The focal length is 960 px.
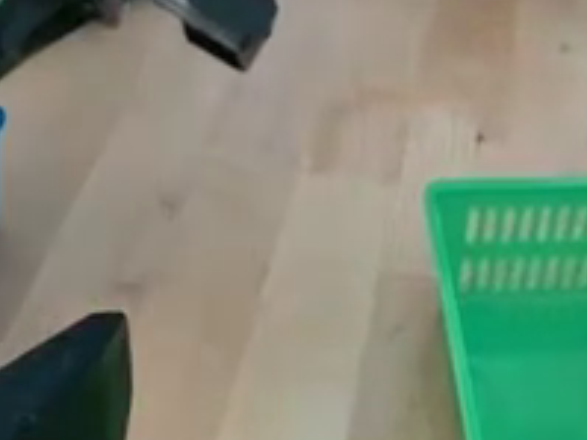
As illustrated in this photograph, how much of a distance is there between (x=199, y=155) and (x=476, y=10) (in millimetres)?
191

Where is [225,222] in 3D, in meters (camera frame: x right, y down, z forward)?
(-0.030, 0.001, 0.423)

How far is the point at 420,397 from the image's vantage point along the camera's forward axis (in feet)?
1.198

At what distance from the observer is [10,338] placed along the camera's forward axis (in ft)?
1.248

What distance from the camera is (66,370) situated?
90 millimetres

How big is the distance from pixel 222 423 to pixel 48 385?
0.906 feet

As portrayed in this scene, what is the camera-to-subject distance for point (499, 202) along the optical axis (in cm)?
36.5

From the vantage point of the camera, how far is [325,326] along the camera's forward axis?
0.386 m

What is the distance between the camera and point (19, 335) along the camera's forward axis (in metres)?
0.382

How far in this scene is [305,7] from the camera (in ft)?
1.753

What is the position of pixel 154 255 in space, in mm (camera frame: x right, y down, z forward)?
(-59, 15, 410)

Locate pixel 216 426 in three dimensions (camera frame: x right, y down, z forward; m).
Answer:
(-0.028, 0.075, 0.355)

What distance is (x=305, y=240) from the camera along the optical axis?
16.41 inches

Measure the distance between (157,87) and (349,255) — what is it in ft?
0.474

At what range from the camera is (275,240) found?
0.417 meters

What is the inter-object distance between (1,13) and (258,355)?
0.159 meters
